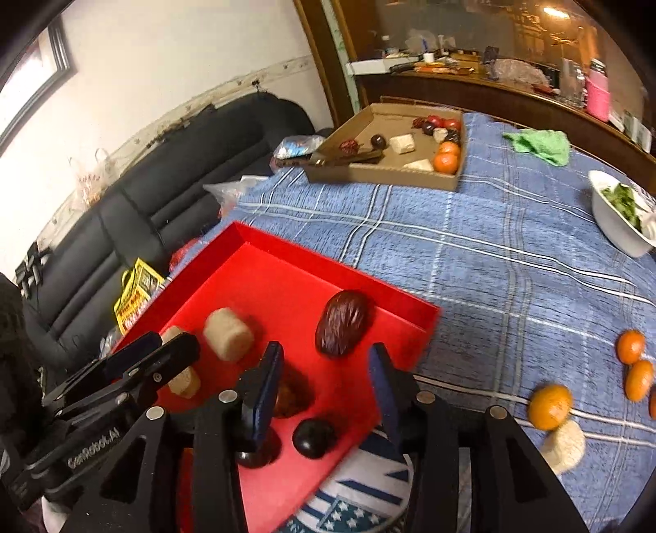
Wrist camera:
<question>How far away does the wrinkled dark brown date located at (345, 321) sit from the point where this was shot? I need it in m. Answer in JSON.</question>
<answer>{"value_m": 0.167}</answer>
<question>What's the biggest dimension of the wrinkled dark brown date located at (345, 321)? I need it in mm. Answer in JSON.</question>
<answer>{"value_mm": 50}</answer>
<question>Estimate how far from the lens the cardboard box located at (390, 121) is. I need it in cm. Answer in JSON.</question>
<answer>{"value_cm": 44.4}</answer>
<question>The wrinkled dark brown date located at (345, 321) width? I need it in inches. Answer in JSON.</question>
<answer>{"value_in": 1.3}</answer>
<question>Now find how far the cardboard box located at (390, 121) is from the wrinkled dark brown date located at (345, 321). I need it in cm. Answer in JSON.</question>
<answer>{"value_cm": 48.0}</answer>
